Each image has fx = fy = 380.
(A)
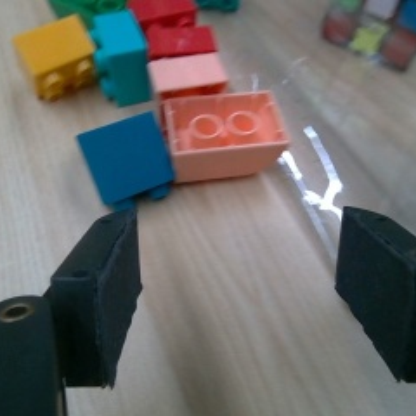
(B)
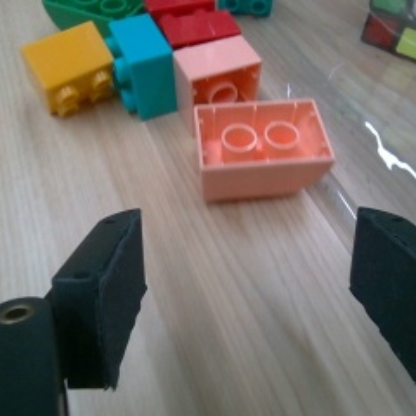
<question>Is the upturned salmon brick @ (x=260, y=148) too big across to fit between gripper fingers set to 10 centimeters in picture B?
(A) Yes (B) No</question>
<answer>(B) No</answer>
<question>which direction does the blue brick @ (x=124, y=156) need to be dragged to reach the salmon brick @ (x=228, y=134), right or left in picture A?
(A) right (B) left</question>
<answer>(A) right</answer>
